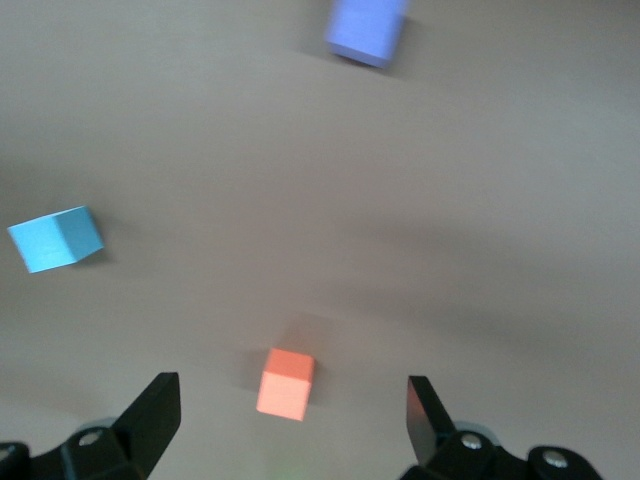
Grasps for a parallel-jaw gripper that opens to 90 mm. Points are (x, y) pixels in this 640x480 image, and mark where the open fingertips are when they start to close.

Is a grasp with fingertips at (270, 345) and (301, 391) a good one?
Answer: No

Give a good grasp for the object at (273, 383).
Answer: [[257, 375], [315, 388]]

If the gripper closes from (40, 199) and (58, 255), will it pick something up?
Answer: No

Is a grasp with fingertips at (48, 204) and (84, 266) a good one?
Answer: Yes

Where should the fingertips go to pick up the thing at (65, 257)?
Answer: [[46, 204], [72, 269]]

